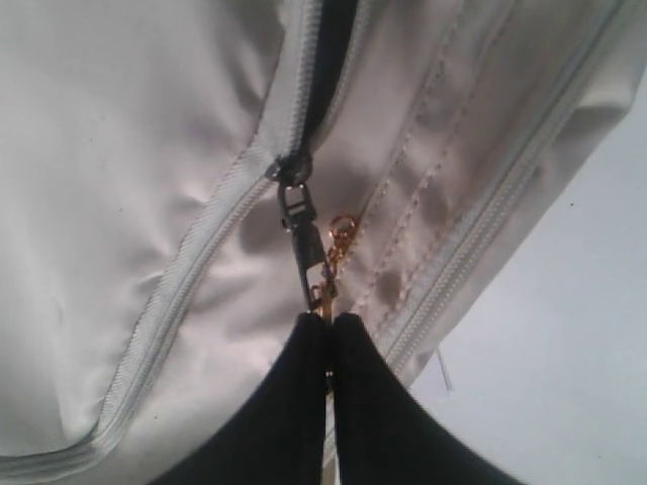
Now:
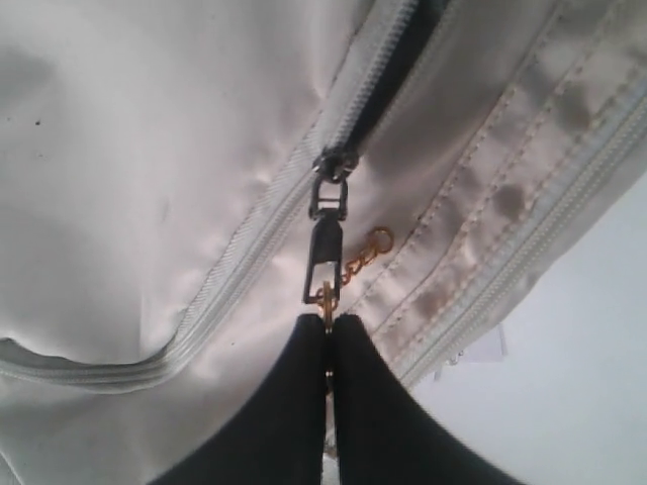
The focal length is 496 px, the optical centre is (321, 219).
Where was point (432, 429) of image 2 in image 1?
on the gripper
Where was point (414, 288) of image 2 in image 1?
hidden
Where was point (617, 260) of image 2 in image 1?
[545, 292]
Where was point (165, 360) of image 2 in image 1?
[92, 445]
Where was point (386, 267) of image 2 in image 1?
hidden
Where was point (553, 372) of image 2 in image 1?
[498, 403]
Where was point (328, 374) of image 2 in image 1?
on the gripper
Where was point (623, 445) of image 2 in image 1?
[573, 469]
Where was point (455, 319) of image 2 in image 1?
hidden
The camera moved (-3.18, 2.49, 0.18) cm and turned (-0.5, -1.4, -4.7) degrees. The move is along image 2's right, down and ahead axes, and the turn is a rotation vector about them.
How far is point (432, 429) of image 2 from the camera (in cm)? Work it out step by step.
Match in image 1: it moves with the camera, so can't triangulate
Depth ≈ 7.2 cm
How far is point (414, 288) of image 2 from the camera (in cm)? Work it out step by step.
Match in image 1: hidden, so can't triangulate
Depth ≈ 15.6 cm
